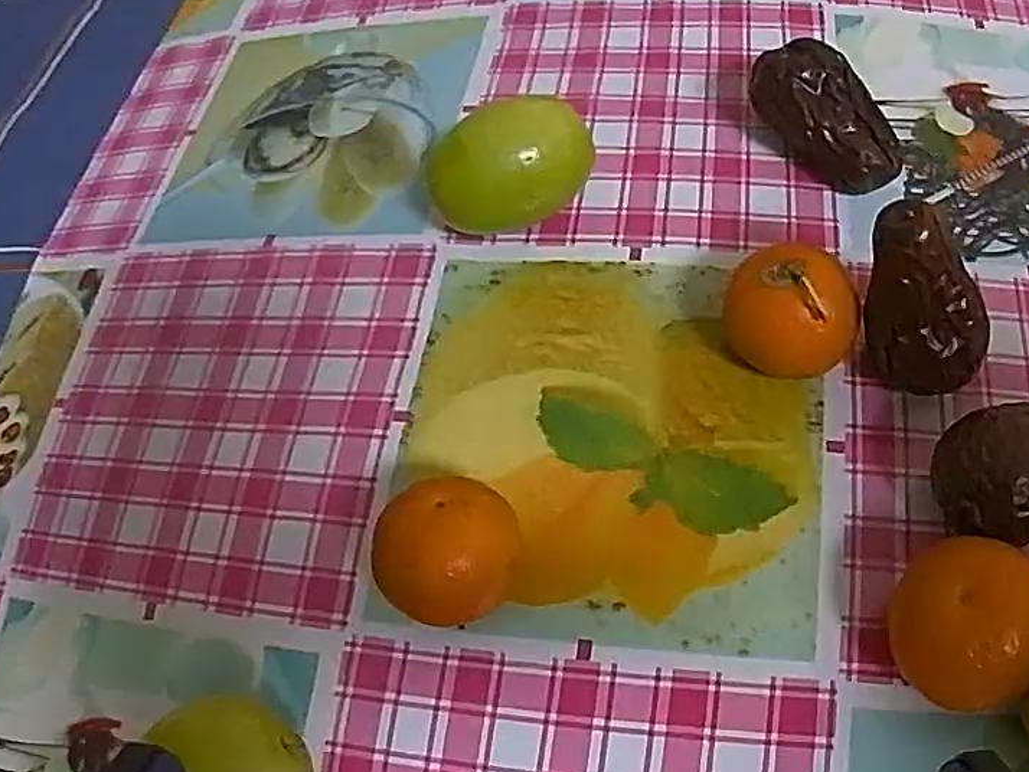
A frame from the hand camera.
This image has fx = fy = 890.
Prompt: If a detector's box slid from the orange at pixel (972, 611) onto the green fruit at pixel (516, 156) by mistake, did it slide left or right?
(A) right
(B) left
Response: (B) left

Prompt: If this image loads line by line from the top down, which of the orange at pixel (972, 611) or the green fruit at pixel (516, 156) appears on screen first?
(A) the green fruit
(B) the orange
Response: (A) the green fruit

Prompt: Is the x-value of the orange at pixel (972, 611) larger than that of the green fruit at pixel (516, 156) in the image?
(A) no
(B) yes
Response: (B) yes

